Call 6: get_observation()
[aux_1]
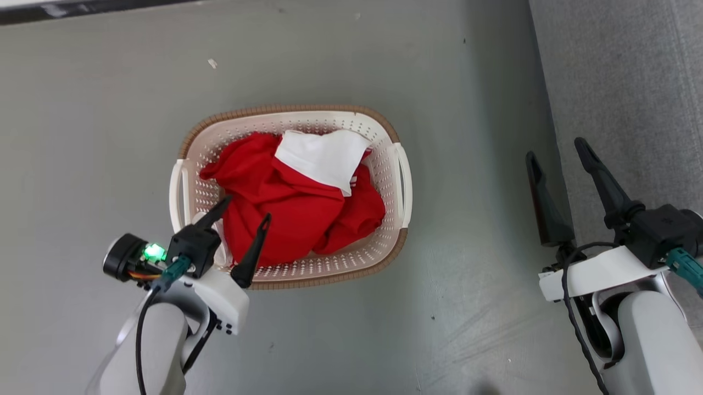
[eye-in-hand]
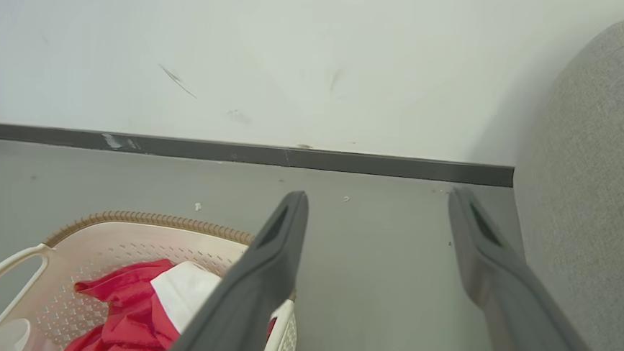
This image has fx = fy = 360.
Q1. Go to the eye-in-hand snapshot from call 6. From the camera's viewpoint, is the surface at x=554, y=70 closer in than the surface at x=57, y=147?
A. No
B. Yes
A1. B

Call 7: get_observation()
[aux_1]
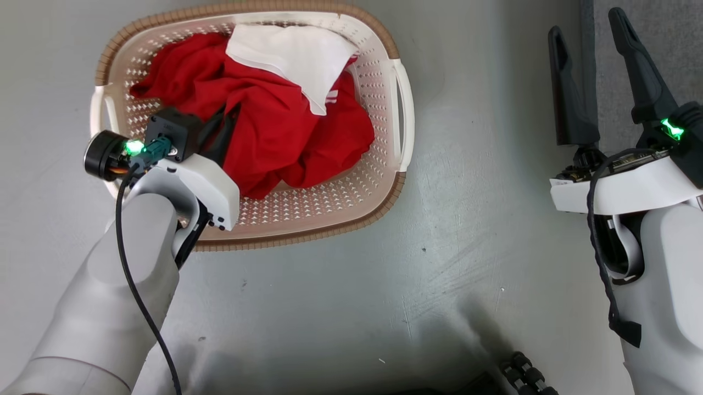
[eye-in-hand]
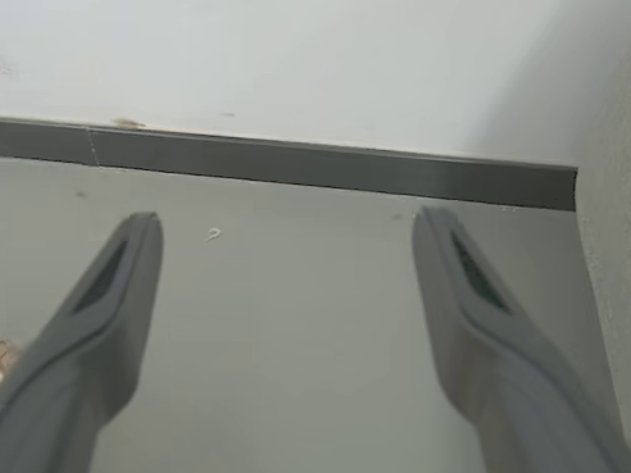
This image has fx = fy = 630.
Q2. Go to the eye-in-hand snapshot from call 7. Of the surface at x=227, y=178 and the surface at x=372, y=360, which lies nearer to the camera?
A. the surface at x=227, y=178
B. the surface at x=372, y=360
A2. B

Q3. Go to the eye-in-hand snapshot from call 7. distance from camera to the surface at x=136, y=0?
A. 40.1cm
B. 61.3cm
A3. A

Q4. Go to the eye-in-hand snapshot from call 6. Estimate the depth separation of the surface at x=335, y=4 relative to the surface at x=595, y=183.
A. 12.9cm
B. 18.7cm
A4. B

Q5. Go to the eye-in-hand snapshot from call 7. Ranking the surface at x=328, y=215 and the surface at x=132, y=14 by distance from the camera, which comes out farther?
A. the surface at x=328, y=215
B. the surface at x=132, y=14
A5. A

